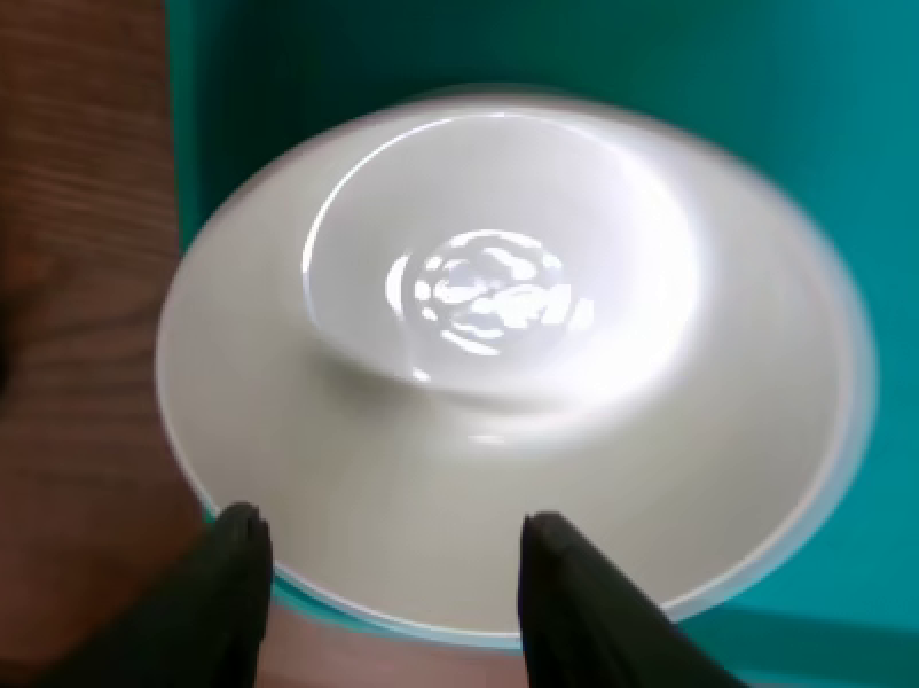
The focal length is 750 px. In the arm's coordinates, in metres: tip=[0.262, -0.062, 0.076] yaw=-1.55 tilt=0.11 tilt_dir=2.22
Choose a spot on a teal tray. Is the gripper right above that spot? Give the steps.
Teal tray: at (855, 14)
Going straight down, the gripper lands at: (423, 261)
Error right in the picture ≈ 0.076 m
Error up in the picture ≈ 0.052 m
Picture right, in the arm's axes = (cos(yaw), sin(yaw)) = (cos(-1.55), sin(-1.55)) = (0.021, -1.000)
Picture up, in the arm's axes = (-sin(yaw), cos(yaw)) = (1.000, 0.021)
Move = error right · picture right + error up · picture up = 0.076 · (0.021, -1.000) + 0.052 · (1.000, 0.021) = (0.054, -0.075) m
Target = tip + move = (0.262, -0.062) + (0.054, -0.075) = (0.316, -0.137) m
Distance to move = √(0.054² + (-0.075)²) = 0.092 m
Lined up (within 0.02 m)? 0.092 ≥ 0.02, so no
